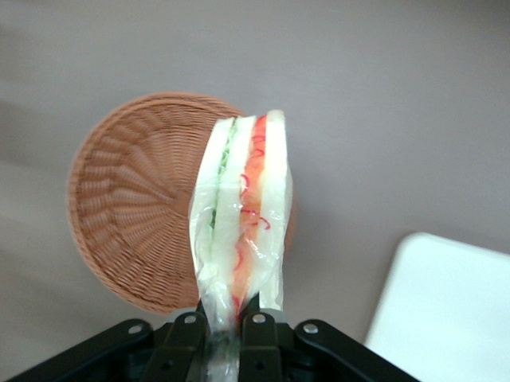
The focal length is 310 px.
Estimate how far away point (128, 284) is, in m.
0.423
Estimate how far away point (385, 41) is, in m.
0.408
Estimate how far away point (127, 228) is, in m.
0.442
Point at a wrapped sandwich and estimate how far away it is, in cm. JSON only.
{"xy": [243, 215], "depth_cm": 14.2}
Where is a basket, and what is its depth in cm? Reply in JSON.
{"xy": [127, 207], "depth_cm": 43.9}
